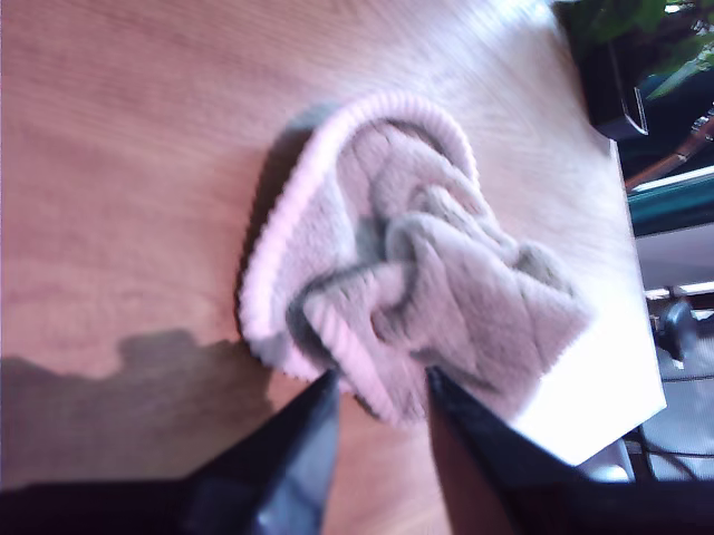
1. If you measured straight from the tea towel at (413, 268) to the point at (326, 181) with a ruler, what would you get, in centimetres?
roughly 5.0 cm
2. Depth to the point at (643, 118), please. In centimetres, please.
69.9 cm or so.
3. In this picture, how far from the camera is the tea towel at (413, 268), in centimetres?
Approximately 18.8 cm.
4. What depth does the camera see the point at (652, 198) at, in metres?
Close to 1.463 m.
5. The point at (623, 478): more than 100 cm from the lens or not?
no
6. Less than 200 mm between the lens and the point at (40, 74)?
yes
